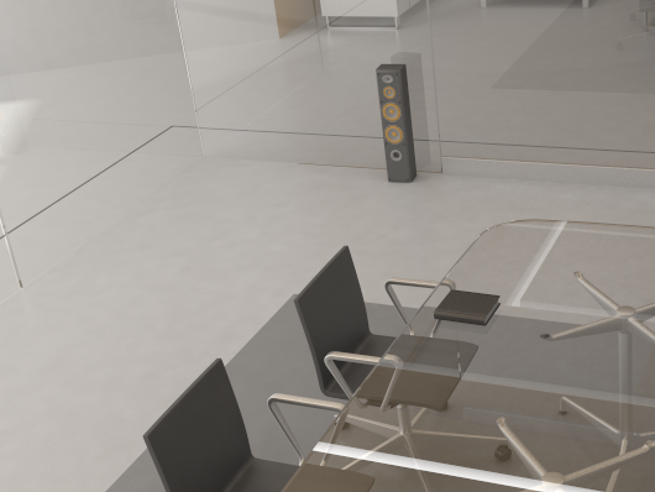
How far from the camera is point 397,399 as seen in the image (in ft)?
10.8

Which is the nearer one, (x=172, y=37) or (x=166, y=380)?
(x=166, y=380)

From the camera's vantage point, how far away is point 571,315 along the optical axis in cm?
358

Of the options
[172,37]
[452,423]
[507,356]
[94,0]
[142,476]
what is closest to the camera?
[452,423]

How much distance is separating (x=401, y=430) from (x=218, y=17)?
4.30 m

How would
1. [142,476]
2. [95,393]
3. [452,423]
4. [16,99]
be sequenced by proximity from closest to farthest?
[452,423] → [142,476] → [95,393] → [16,99]

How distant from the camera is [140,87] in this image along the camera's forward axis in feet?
22.1

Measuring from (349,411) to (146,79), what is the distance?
4.00 metres

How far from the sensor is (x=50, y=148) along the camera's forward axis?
6.07 meters

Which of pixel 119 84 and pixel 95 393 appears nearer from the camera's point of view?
pixel 95 393

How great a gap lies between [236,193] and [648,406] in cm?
406

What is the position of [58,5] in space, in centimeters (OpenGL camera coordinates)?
(-145, 130, -603)

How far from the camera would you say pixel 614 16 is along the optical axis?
5751mm

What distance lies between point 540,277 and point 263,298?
1.99 meters

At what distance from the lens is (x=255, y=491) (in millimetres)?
3459

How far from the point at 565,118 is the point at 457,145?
2.28 feet

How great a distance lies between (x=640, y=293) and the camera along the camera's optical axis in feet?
12.0

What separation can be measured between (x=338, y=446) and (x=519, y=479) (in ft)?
1.76

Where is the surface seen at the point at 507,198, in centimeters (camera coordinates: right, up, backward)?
(103, 27, -621)

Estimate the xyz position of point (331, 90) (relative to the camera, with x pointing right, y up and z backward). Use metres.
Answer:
(0.03, 0.95, -6.74)

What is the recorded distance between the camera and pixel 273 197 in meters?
6.66

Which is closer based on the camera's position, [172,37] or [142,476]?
[142,476]

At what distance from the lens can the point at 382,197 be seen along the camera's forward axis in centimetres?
645
